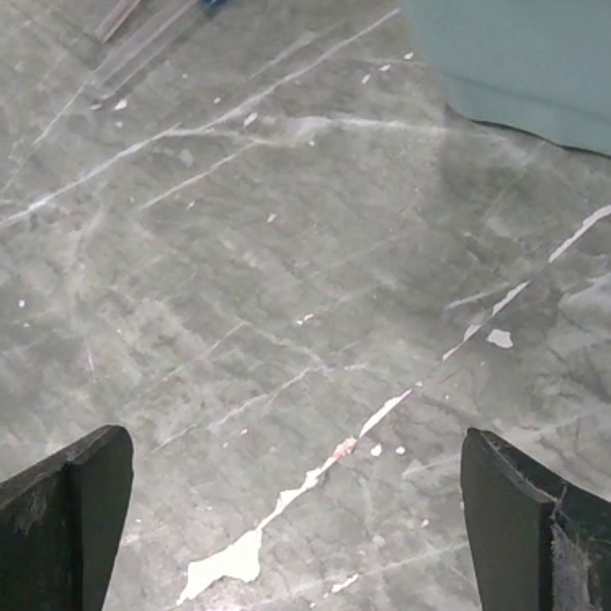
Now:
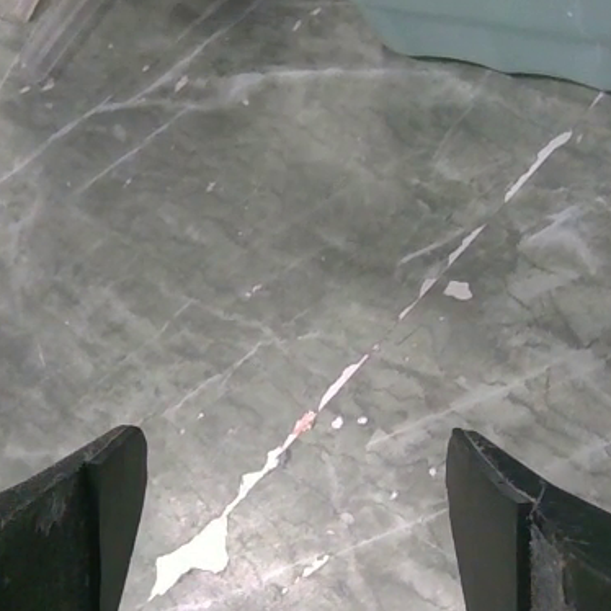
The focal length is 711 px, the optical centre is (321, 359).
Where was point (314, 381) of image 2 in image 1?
[357, 409]
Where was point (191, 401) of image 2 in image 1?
[236, 417]
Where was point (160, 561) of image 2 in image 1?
[192, 566]
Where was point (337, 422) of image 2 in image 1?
[376, 449]
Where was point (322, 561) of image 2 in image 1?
[352, 579]
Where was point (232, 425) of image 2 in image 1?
[274, 443]
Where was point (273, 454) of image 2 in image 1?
[312, 475]
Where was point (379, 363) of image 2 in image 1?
[421, 398]
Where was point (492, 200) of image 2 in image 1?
[537, 259]
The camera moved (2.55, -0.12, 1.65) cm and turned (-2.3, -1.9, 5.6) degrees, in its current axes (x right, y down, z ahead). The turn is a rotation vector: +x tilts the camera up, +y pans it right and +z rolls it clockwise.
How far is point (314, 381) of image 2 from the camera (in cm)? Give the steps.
Match in image 1: (357, 409)
Lens distortion: small
Without the rotation = (357, 409) rotated by (2.3, 1.9, -5.6) degrees = (384, 376)
Disparity in x = 384 - 314 = 70 px
Pixels from centre = 384 - 321 = 63 px
Depth = (focal length * move right - pixels from centre * move ahead) / disparity = (711 * 2.55 - 63 * 1.65) / 70 = (1813.05 - 103.95) / 70 = 1709.1 / 70 = 24.4 cm
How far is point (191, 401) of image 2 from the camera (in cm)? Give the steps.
Match in image 1: (236, 417)
Lens distortion: small
Without the rotation = (236, 417) rotated by (2.3, 1.9, -5.6) degrees = (265, 395)
Disparity in x = 265 - 191 = 74 px
Pixels from centre = 265 - 321 = -56 px
Depth = (focal length * move right - pixels from centre * move ahead) / disparity = (711 * 2.55 - (-56) * 1.65) / 74 = (1813.05 - (-92.4)) / 74 = 1905.45 / 74 = 25.7 cm
